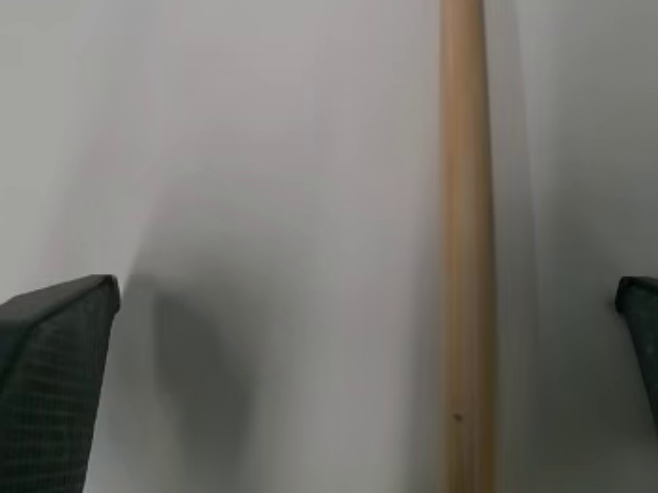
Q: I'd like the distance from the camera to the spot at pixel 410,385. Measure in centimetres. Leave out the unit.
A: 10.1
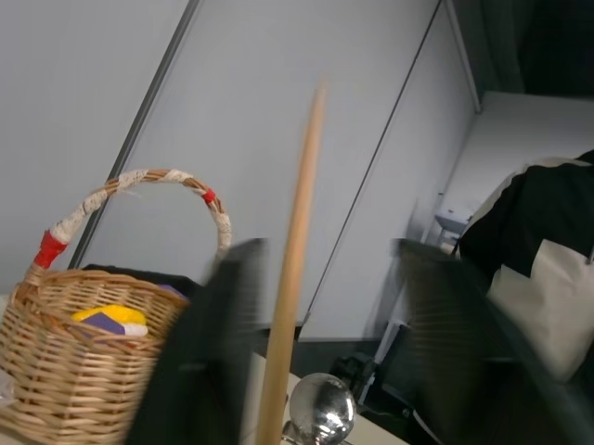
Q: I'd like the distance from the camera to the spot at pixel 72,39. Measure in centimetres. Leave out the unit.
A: 72.3
